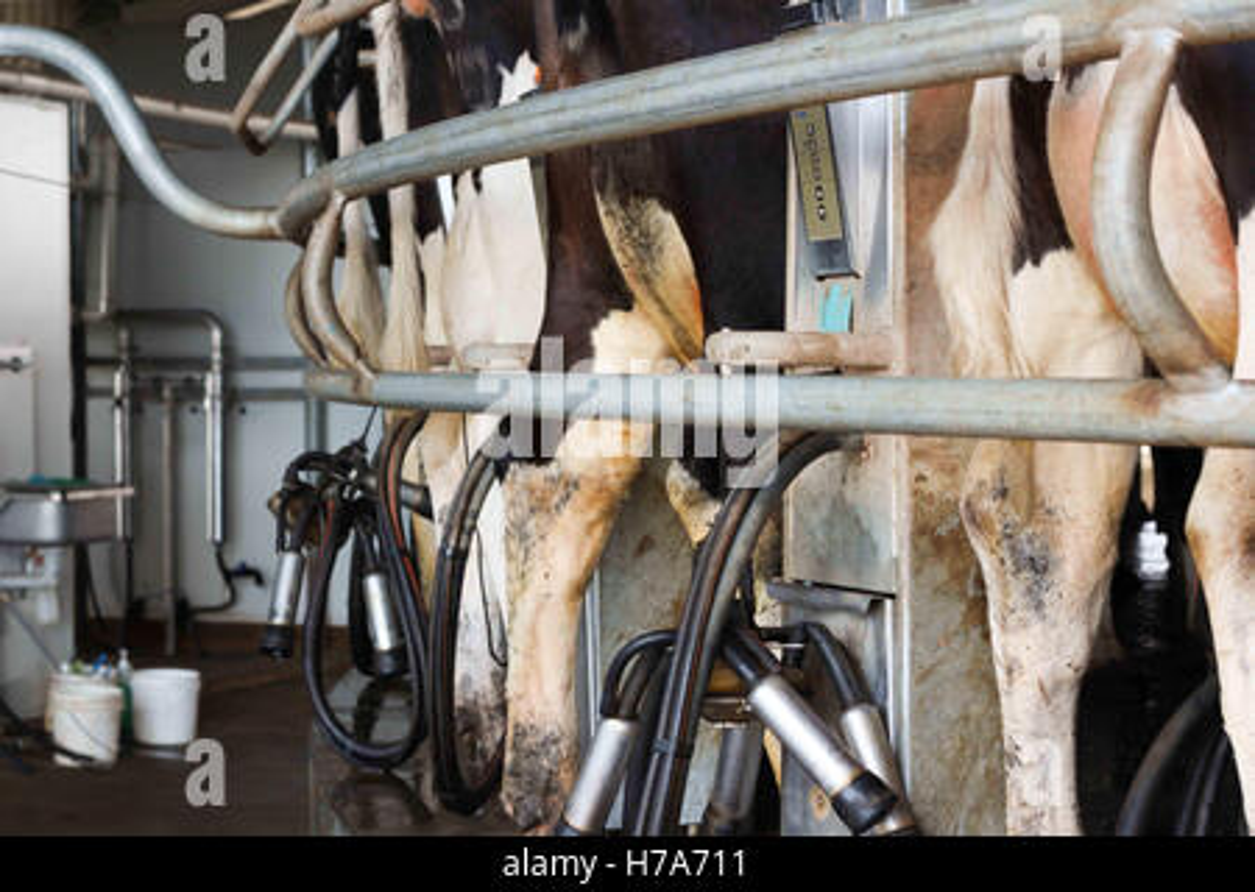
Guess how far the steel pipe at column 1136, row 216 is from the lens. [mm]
3115 millimeters

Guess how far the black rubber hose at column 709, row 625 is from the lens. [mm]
3926 millimeters

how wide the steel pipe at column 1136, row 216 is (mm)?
67 millimeters

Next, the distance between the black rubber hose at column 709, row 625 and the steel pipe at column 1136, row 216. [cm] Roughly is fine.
109 centimeters

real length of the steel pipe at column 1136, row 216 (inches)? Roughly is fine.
16 inches

